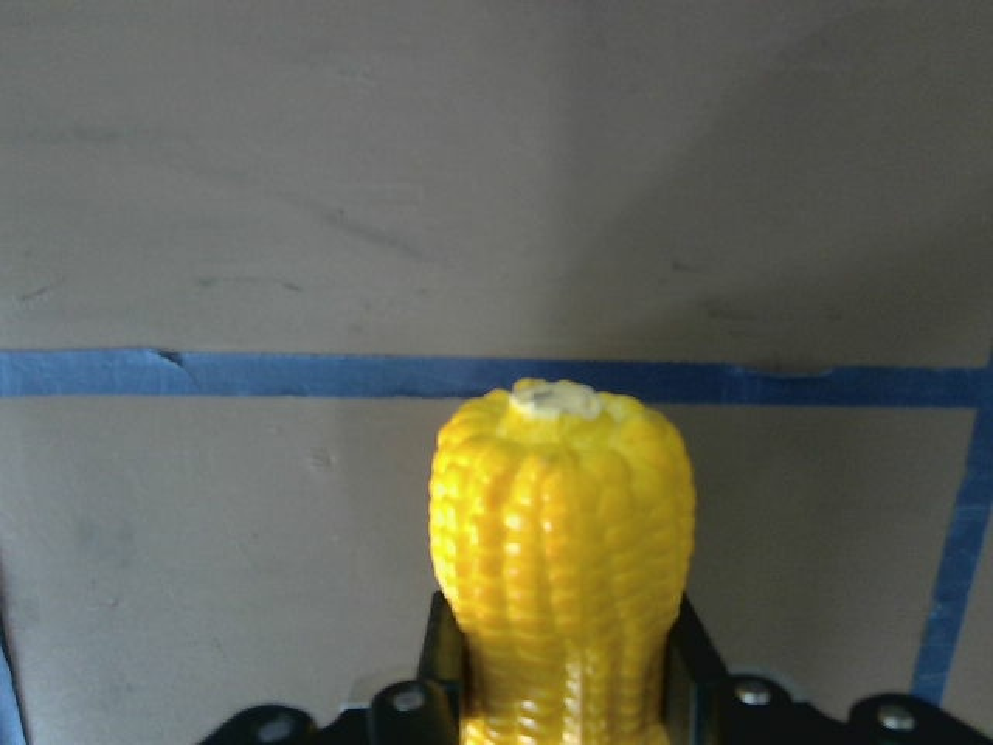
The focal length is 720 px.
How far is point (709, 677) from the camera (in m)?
0.119
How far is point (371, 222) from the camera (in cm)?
15.0
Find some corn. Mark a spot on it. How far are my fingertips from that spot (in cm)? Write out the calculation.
Where the fingertips would meet: at (556, 632), depth ≈ 16.0 cm
Corn: at (563, 497), depth ≈ 12.1 cm
Forward = object depth - fingertip depth = 12.1 - 16.0 = -3.9 cm
Right of the fingertips ≈ -0.2 cm
Down from the fingertips ≈ -3.7 cm
Straight-line distance = √(forward² + right² + down²) = √((-3.9)² + (-0.2)² + (-3.7)²) = 5.4 cm
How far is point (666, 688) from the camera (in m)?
0.137
